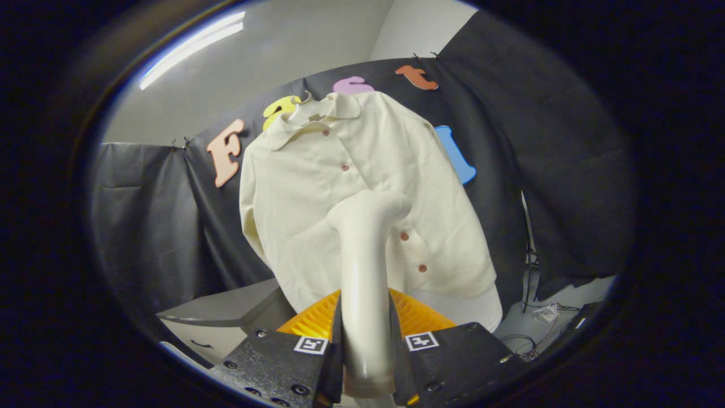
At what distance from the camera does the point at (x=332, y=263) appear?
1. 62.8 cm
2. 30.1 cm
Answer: 2
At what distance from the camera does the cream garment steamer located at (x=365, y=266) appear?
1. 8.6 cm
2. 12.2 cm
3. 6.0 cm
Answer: 2
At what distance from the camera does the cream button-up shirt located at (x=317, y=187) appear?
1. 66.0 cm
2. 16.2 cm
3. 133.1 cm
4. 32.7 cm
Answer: 4
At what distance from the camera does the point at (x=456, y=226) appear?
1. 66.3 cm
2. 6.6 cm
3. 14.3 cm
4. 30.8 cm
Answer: 4
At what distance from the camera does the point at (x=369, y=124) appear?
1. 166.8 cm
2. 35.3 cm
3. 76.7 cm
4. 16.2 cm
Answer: 2
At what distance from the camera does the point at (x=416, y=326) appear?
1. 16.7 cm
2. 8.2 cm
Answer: 2
